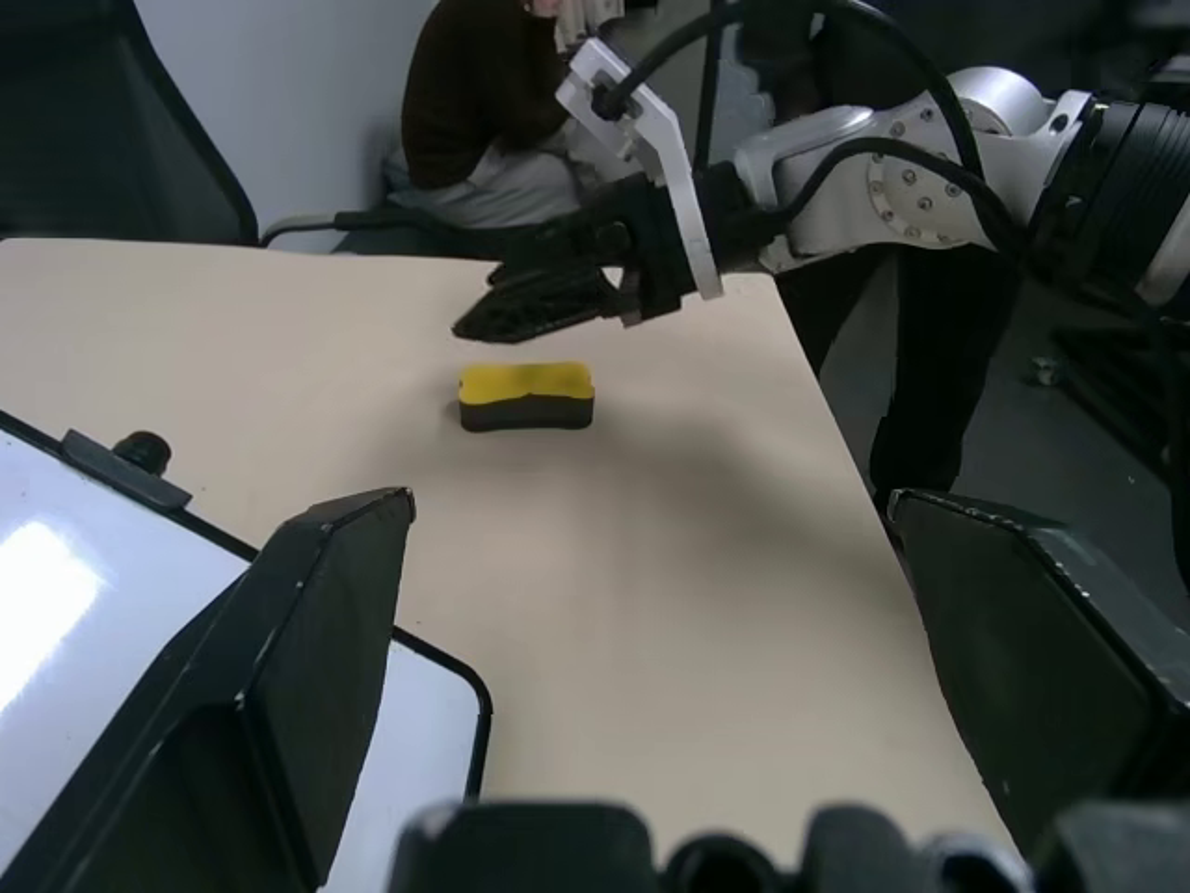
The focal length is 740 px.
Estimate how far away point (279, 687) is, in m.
0.063
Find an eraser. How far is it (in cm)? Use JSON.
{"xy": [527, 395], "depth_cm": 41.1}
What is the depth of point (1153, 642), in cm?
6.2
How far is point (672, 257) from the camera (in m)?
0.327
